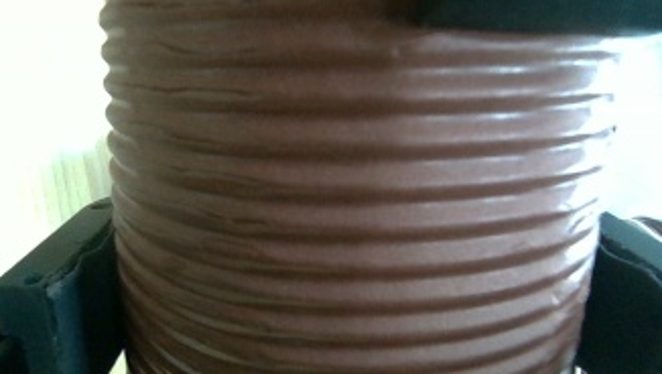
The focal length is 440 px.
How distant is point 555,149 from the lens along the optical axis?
2.07 inches

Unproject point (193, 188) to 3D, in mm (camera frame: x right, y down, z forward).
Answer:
(-16, 0, 50)

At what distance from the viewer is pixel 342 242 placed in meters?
0.047

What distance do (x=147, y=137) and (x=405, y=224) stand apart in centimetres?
3.3

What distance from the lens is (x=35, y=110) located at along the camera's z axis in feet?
0.512

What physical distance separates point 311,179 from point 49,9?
190mm

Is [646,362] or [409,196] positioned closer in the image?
[409,196]

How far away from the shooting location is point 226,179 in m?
0.048

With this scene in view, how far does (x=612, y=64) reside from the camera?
0.055m

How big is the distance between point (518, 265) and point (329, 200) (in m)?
0.025

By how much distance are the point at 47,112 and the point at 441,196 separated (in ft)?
0.560

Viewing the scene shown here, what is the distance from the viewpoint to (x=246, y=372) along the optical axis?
0.052m

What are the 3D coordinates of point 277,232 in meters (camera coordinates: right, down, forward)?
(-0.006, 0.005, 0.047)

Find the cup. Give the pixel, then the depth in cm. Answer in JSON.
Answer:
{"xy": [356, 251], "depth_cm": 4.7}

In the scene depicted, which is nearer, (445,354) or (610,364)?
(445,354)

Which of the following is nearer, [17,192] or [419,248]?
[419,248]

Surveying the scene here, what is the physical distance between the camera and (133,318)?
6.4 centimetres

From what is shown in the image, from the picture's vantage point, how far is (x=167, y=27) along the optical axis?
49 mm
